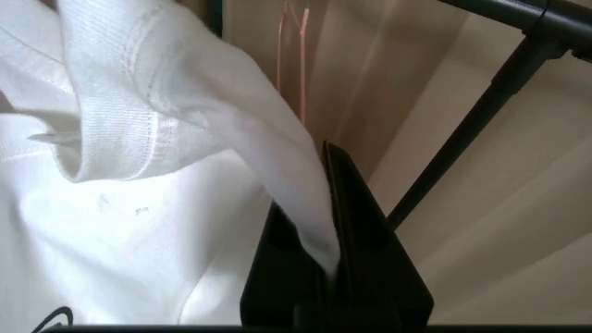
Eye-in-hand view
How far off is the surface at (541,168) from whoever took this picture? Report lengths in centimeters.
approximately 46.9 centimeters
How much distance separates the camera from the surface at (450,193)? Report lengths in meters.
approximately 0.590 meters
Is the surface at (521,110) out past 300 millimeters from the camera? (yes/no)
yes
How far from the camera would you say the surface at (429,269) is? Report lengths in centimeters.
approximately 78.6 centimeters
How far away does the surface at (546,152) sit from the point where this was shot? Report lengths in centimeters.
approximately 44.7 centimeters
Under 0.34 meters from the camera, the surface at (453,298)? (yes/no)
no
